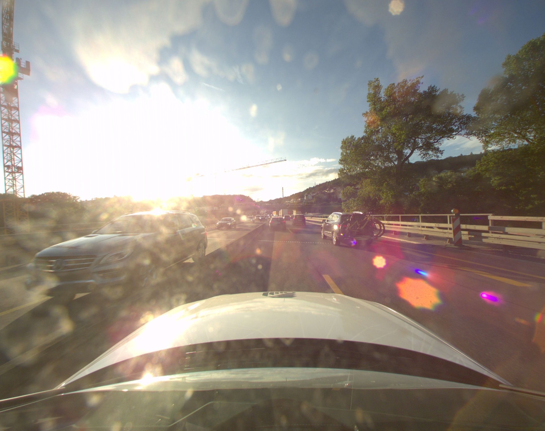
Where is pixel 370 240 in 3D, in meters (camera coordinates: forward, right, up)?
(8.02, 3.69, -1.03)

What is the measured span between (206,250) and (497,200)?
3680 cm

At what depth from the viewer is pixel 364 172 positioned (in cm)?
3731

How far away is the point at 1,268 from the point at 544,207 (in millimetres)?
43849

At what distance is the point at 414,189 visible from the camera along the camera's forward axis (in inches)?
1396

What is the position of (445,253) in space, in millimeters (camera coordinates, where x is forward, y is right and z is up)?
(7449, 6192, -1392)

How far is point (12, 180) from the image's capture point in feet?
127

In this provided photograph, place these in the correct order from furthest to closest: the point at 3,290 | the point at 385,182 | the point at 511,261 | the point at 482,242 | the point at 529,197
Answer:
the point at 385,182 → the point at 529,197 → the point at 482,242 → the point at 511,261 → the point at 3,290

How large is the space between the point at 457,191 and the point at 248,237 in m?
31.5

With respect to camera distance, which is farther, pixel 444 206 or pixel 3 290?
pixel 444 206

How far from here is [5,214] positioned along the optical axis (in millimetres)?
38670

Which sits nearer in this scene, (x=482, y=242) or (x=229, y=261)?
(x=229, y=261)

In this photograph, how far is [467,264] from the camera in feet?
18.7

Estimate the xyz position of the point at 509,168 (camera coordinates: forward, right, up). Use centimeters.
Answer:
(2931, 3346, 645)

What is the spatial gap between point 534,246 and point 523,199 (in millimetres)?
31524

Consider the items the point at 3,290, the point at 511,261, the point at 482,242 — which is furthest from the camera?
the point at 482,242

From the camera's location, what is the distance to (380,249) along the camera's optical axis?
818cm

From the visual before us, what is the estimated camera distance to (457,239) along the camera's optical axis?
25.3 feet

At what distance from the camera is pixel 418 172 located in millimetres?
33919

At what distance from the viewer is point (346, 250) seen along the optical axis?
8394 mm

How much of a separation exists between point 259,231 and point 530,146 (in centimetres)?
3900

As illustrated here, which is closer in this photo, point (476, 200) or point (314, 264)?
point (314, 264)

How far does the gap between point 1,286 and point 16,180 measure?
57301 mm
